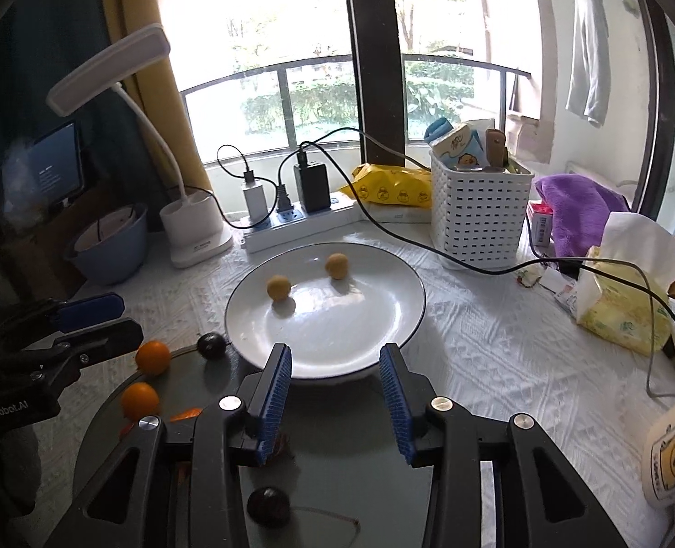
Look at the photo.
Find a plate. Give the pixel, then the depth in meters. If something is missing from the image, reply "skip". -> (385, 307), 0.256 meters
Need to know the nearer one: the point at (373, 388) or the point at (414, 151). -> the point at (373, 388)
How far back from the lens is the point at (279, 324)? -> about 0.253 meters
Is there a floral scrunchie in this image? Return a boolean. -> false
